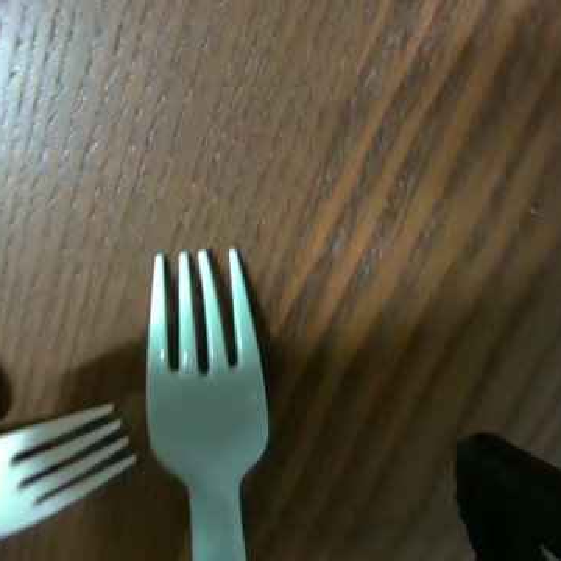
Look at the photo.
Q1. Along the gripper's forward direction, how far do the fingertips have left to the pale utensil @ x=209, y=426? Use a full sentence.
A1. Ignoring sideways offset, the pale utensil @ x=209, y=426 is ahead of the fingertips along the tool axis by 1.9 centimeters.

